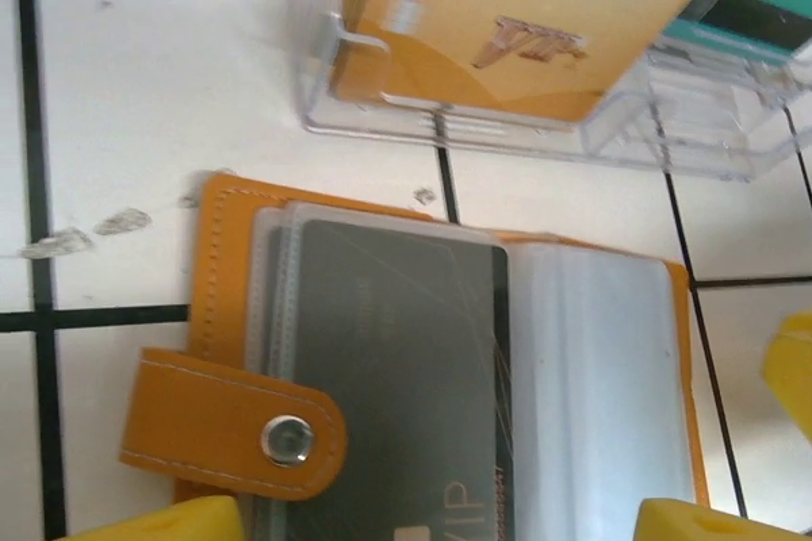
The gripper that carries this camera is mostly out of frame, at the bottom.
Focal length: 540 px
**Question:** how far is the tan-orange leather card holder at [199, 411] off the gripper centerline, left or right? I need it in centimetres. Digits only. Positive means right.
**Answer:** -4.5

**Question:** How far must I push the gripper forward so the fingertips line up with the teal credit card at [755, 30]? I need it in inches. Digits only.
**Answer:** 5.7

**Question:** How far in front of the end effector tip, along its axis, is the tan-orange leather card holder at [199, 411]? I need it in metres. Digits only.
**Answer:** 0.014

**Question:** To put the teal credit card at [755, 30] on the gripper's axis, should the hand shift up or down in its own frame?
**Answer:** up

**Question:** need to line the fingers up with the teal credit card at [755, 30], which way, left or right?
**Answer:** right

